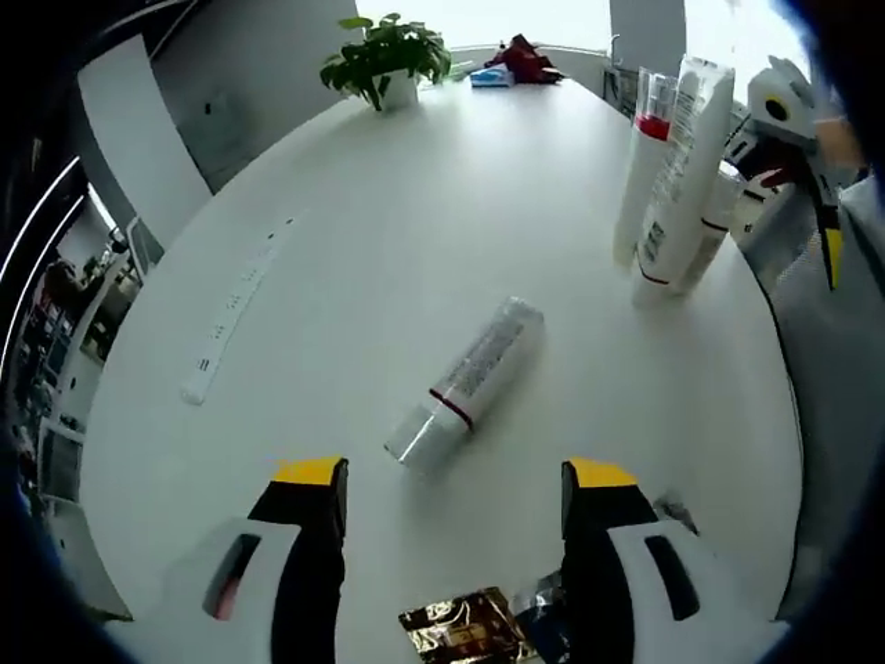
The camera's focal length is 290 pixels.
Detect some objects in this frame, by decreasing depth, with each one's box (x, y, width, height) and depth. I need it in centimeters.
- white paper strip: [181, 219, 115, 186]; 27.0 cm
- white tube: [384, 297, 159, 173]; 15.0 cm

